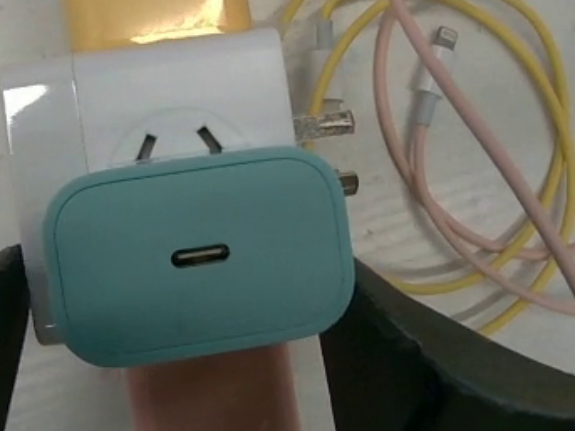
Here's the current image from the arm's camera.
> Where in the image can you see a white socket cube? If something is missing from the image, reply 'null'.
(168, 98)
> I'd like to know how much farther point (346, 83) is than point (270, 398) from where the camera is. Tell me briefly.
Looks like 4.9 cm.
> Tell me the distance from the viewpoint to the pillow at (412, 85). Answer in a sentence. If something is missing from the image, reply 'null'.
null
